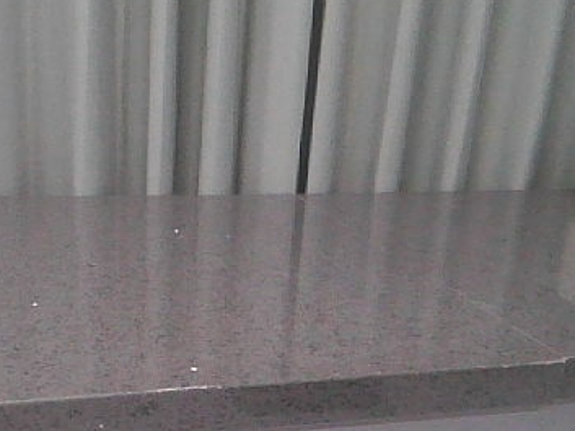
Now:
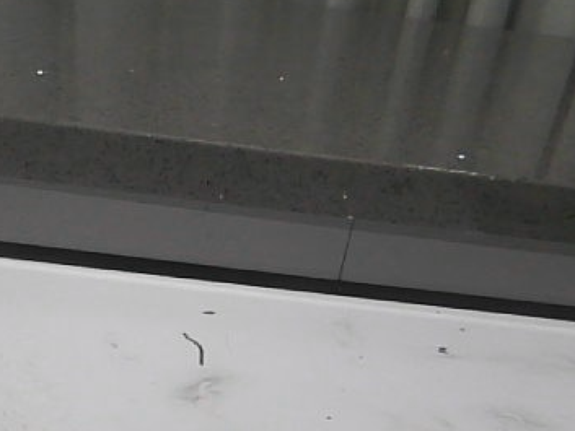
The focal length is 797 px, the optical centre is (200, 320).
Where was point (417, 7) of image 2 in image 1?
[156, 186]
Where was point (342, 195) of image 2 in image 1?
[98, 425]
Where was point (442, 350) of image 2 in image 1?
out of view
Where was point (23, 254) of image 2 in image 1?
out of view
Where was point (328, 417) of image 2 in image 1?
out of view
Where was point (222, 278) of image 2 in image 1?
out of view
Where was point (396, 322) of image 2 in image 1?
out of view
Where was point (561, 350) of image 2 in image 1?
out of view
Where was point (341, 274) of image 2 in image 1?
out of view
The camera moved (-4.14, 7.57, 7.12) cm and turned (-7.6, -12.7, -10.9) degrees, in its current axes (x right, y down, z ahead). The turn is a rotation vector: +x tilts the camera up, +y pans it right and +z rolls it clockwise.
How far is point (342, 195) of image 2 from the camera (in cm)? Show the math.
Match in image 1: (98, 425)
Lens distortion: small
Corrected for the turn = (98, 425) rotated by (7.6, 12.7, 10.9) degrees = (267, 314)
Shift in y = 314 - 195 = 119 px
Pixels from centre = 314 - 320 = -6 px
Depth = (focal length × move down - pixels from centre × move ahead) / shift = (797 × 7.57 - (-6) × 7.12) / 119 = (6033.29 - (-42.72)) / 119 = 6076.01 / 119 = 51.1 cm
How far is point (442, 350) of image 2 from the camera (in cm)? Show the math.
Match in image 1: out of view, so can't triangulate
Depth by eye ≈ 49.7 cm
